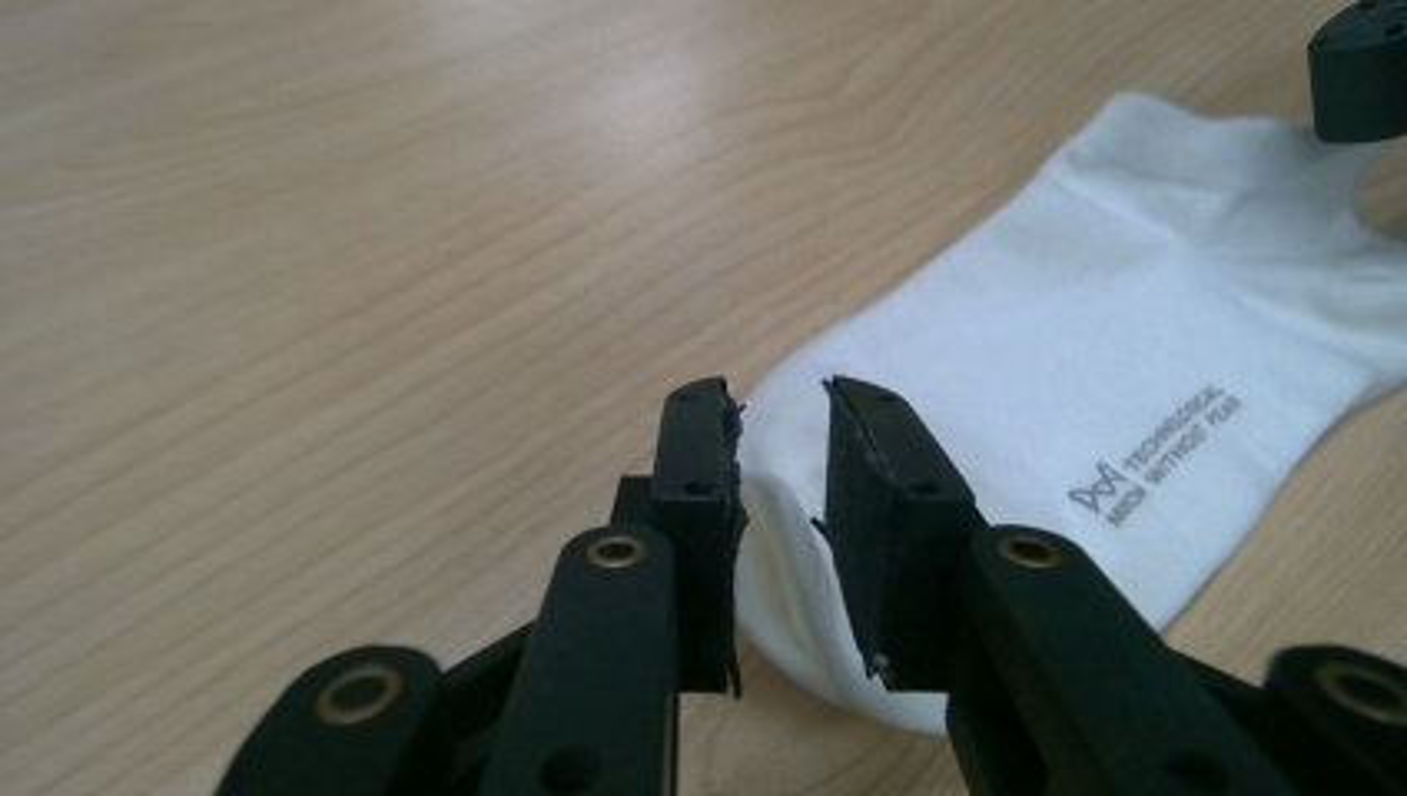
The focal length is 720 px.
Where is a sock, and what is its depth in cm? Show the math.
Location: (1129, 346)
Edge pixels: (952, 250), (1210, 574)
Span in pixels = √((1210 - 952)² + (574 - 250)²) = 414 px
True span ≈ 9.0 cm
Distance = focal length × true span / span in pixels = 720 × 9.0 / 414 = 15.7 cm
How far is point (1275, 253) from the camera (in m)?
0.176
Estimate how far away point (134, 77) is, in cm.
22.5
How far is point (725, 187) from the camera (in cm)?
19.6
